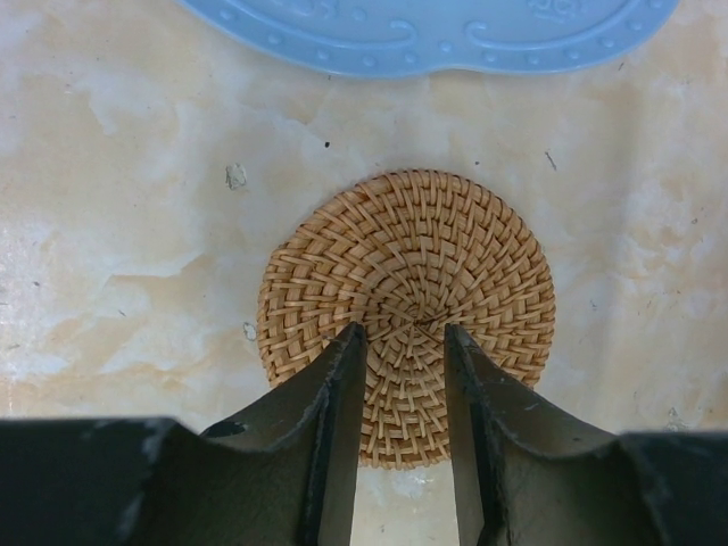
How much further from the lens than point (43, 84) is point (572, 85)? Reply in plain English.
Estimated 2.7 cm.
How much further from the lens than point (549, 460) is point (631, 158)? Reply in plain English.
Estimated 13.0 cm.
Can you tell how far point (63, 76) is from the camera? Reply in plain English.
Looks like 13.9 cm.
